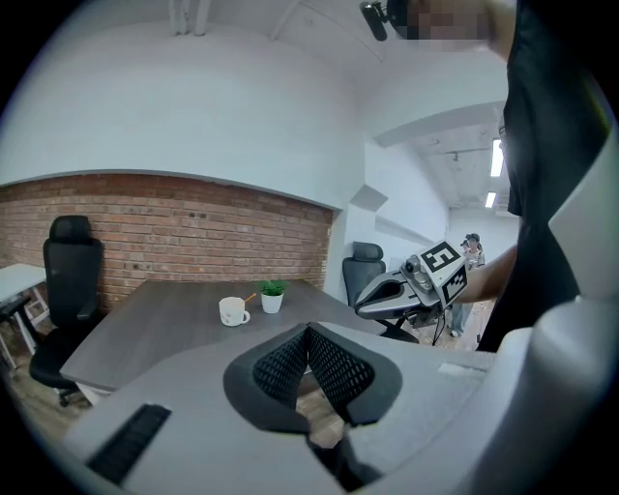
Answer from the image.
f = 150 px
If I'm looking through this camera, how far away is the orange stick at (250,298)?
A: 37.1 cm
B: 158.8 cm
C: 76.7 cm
C
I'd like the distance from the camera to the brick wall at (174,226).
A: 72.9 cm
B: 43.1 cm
A
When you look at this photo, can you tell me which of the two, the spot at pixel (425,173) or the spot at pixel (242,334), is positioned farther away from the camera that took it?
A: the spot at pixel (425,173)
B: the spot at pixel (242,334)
A
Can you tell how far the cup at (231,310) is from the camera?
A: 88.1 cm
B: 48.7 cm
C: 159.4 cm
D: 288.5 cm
B
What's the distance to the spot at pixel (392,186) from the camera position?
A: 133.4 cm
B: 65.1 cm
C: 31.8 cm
A
